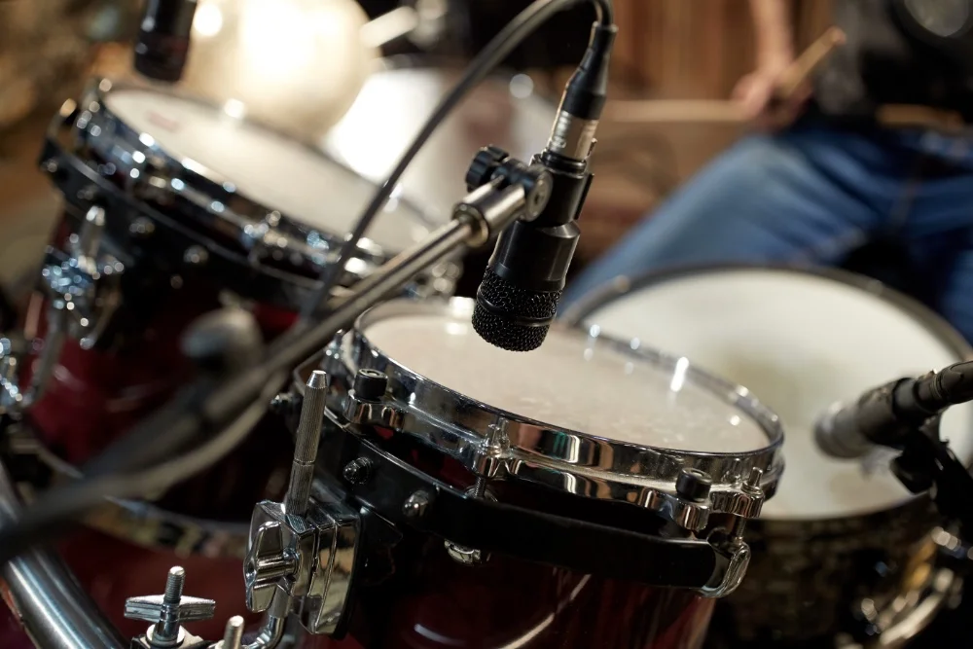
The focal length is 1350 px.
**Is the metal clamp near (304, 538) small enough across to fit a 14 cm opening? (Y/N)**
Y

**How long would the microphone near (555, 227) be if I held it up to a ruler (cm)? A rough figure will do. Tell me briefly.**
About 18 cm.

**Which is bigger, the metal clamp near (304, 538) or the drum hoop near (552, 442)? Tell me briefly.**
The drum hoop, at its longest.

